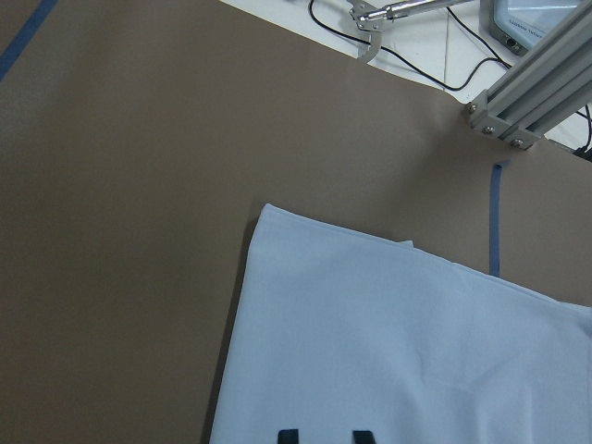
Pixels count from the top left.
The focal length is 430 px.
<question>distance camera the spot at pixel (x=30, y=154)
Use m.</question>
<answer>It's about 0.275 metres away.</answer>
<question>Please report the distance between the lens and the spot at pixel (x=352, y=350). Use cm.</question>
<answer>Close to 29.2 centimetres.</answer>
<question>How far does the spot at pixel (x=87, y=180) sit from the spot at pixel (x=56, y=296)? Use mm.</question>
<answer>About 77 millimetres, straight-line.</answer>
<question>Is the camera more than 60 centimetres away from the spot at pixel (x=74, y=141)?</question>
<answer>No.</answer>
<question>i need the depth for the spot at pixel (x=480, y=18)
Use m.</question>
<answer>Somewhere near 0.687 metres.</answer>
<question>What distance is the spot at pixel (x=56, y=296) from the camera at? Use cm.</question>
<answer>I'd say 24.9 centimetres.</answer>
